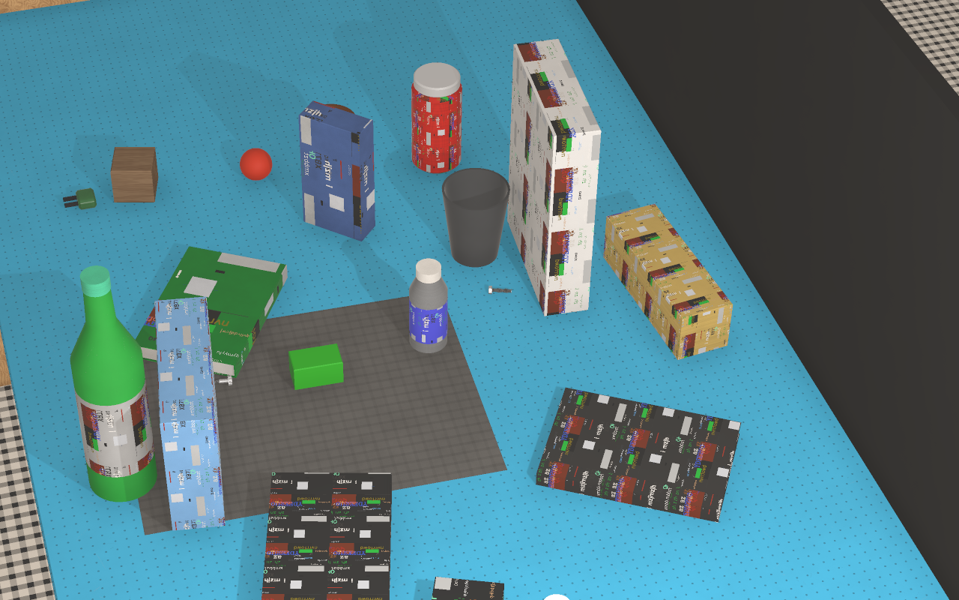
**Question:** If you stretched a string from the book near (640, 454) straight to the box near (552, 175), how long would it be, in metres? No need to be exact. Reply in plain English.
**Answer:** Straight line: 0.3 meters.

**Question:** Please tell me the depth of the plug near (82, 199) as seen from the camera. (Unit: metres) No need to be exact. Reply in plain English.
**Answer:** 2.6 meters, roughly.

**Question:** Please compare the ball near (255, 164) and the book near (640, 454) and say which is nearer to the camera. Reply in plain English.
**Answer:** Should be the book.

